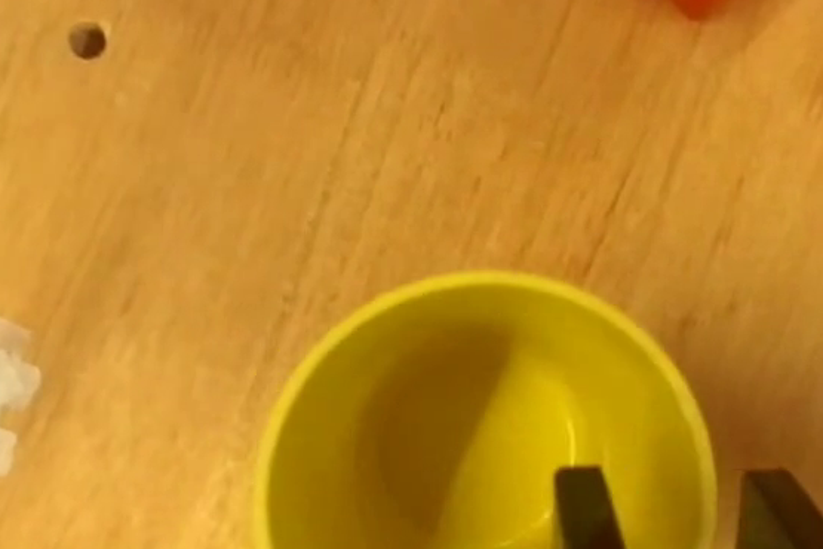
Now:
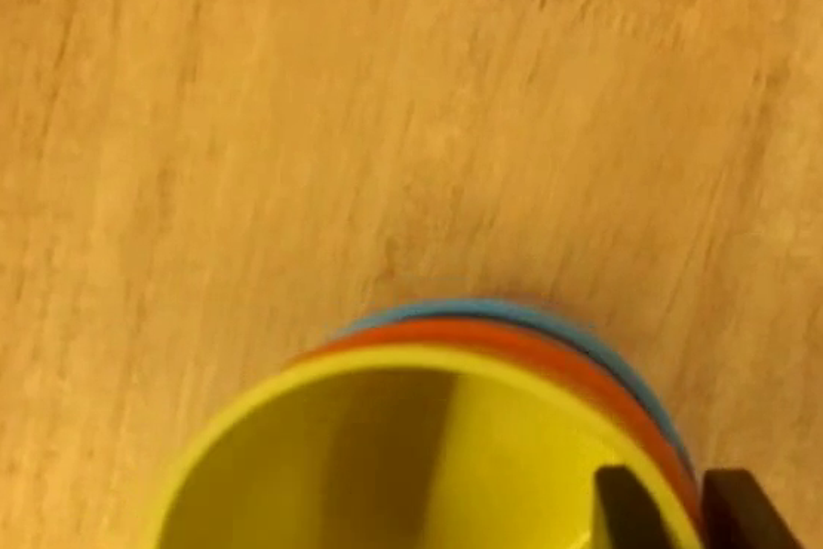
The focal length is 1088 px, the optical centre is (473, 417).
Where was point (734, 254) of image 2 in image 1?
out of view
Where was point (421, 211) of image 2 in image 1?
out of view
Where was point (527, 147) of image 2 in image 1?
out of view
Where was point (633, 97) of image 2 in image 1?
out of view
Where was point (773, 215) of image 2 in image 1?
out of view
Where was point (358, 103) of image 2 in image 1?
out of view
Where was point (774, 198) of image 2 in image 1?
out of view
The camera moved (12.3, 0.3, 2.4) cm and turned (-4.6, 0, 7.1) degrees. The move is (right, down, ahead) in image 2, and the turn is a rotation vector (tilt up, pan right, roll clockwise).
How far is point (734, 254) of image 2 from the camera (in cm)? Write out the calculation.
Match in image 1: out of view, so can't triangulate
Depth ≈ 26.2 cm
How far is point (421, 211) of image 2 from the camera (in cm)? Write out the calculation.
Match in image 1: out of view, so can't triangulate
Depth ≈ 25.9 cm
